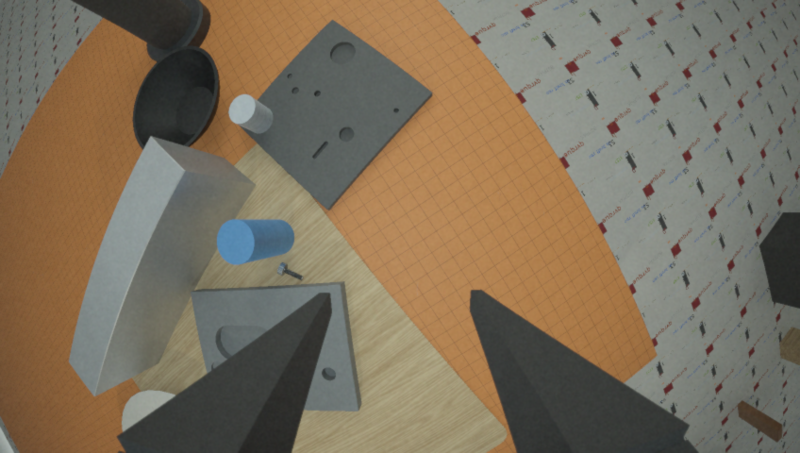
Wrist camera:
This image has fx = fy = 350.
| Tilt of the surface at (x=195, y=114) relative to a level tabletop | 0° |
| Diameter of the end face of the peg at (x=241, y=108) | 0.027 metres |
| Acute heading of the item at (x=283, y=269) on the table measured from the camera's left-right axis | 22° |
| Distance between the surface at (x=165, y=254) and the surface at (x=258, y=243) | 0.087 metres |
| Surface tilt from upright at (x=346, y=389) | 90° |
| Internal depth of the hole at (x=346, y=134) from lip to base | 0.007 metres |
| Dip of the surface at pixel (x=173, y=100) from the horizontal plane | 49° |
